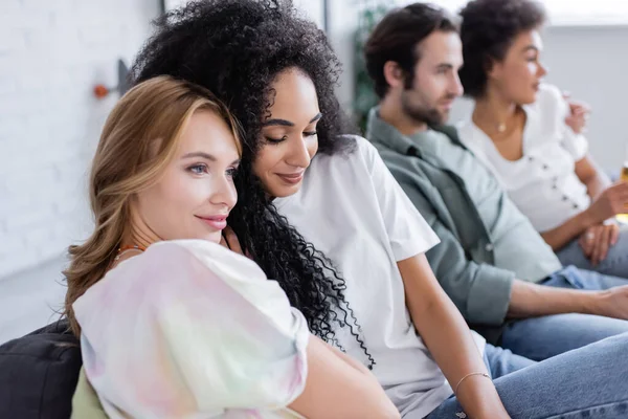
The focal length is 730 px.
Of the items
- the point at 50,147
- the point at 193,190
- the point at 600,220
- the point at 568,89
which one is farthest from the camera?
the point at 568,89

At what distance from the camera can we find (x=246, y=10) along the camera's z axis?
1112 mm

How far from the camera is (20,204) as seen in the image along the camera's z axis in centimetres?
232

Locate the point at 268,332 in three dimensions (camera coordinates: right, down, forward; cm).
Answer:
(-5, 14, 81)

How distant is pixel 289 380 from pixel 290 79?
0.50 metres

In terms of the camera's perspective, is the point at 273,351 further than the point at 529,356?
No

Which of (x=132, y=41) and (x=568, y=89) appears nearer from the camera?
(x=132, y=41)

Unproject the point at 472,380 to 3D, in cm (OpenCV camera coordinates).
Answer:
(26, 29, 121)

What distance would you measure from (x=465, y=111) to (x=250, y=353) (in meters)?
3.28

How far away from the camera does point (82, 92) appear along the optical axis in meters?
2.53

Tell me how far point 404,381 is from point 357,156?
1.35ft

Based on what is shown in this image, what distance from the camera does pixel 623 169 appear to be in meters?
2.03

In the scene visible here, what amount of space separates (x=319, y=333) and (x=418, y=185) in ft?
1.96

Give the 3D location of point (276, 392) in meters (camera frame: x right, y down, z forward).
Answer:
(-0.04, 0.20, 0.81)

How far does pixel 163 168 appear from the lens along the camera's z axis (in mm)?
950

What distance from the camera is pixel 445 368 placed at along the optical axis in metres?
1.28

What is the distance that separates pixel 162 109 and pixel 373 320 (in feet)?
1.77

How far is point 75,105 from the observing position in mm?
2514

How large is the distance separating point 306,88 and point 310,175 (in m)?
0.21

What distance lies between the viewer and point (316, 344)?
2.93ft

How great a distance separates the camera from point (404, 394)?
127cm

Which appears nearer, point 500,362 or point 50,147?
point 500,362

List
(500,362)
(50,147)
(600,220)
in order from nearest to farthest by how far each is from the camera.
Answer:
1. (500,362)
2. (600,220)
3. (50,147)
